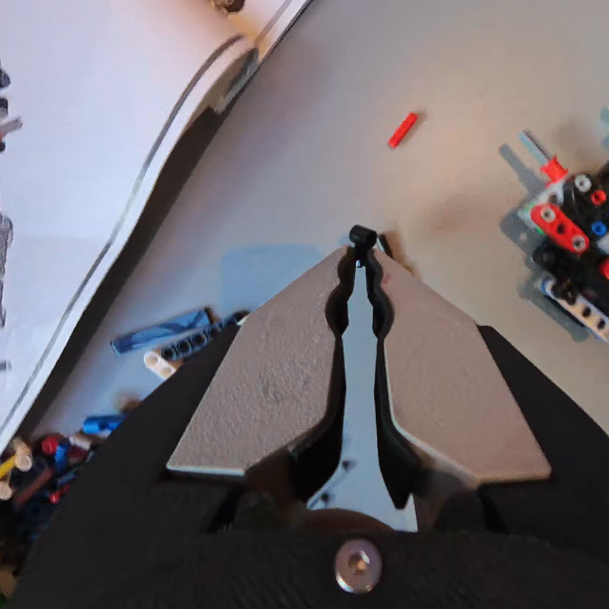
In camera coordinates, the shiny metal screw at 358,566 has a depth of 5.3 cm.
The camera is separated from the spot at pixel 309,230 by 17.5 cm.
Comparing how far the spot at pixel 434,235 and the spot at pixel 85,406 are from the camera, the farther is the spot at pixel 85,406.
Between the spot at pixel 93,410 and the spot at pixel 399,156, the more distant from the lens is the spot at pixel 93,410.
